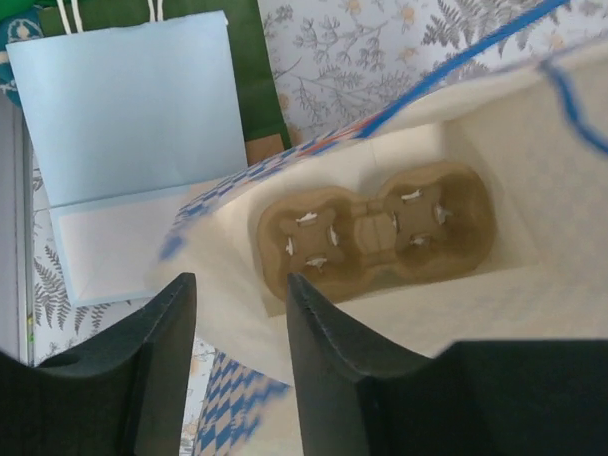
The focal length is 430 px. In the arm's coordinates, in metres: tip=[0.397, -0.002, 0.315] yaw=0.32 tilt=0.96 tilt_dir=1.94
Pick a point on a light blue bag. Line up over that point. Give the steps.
Light blue bag: at (127, 88)
Spot straight below the gripper: (265, 263)
Offset right in the image ~ -0.130 m
Offset up in the image ~ 0.165 m
Image right, in the arm's axes = (cos(yaw), sin(yaw)) = (cos(0.32), sin(0.32)) = (0.949, 0.315)
Image up, in the arm's axes = (-sin(yaw), cos(yaw)) = (-0.315, 0.949)
Move = offset right * image right + offset up * image up = -0.130 * (0.949, 0.315) + 0.165 * (-0.315, 0.949) = (-0.175, 0.116) m
New position = tip + move = (0.397, -0.002) + (-0.175, 0.116) = (0.222, 0.114) m
Length of the move = sqrt((-0.175)**2 + 0.116**2) = 0.210 m
Lined up to begin with (within 0.02 m)? 0.210 >= 0.02, so no
